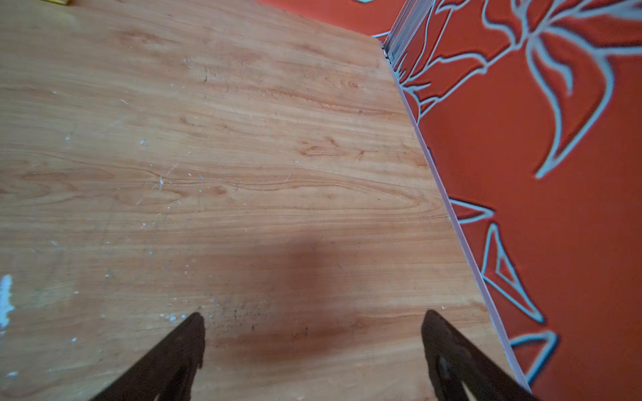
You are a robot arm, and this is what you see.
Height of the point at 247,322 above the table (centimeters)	0.0
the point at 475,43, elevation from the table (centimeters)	9.4
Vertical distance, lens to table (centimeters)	18.8
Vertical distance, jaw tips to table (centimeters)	8.6
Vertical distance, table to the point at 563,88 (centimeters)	12.7
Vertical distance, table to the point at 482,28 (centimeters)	11.0
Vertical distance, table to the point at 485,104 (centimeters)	6.6
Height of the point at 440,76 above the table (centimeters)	3.4
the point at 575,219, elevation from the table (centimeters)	7.5
